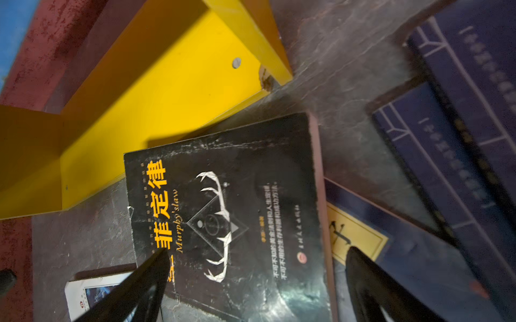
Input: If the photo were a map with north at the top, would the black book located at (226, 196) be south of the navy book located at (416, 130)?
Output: yes
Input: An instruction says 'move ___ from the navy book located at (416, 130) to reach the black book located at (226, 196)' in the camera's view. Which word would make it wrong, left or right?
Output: right
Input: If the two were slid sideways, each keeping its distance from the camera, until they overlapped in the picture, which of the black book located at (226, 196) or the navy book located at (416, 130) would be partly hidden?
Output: the black book
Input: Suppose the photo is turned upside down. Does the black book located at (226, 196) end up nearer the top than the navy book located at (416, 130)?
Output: yes
